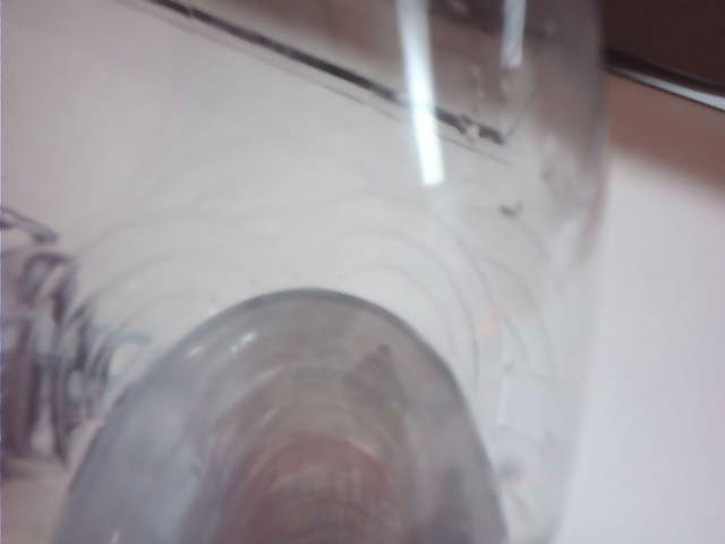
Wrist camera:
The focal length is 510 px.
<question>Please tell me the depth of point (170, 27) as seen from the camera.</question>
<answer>15.2 inches</answer>
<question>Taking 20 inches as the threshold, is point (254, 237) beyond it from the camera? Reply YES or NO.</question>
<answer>NO</answer>
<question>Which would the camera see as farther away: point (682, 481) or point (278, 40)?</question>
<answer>point (278, 40)</answer>
